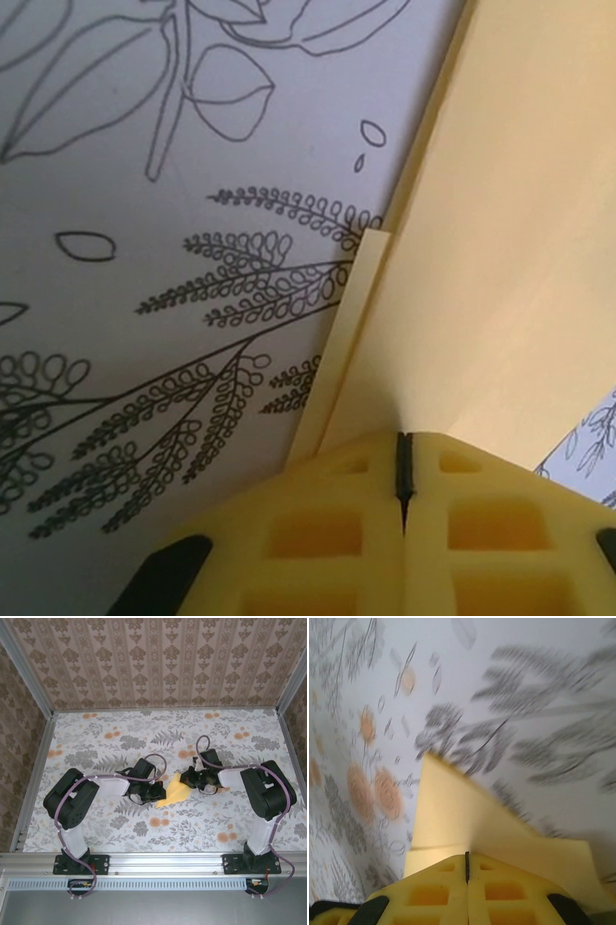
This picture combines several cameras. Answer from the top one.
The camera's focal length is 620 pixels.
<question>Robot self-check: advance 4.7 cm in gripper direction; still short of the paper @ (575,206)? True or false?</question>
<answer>false</answer>
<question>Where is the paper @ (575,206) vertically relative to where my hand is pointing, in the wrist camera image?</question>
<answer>up: 3.0 cm</answer>
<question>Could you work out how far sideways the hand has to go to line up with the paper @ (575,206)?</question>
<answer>right: 3.0 cm</answer>
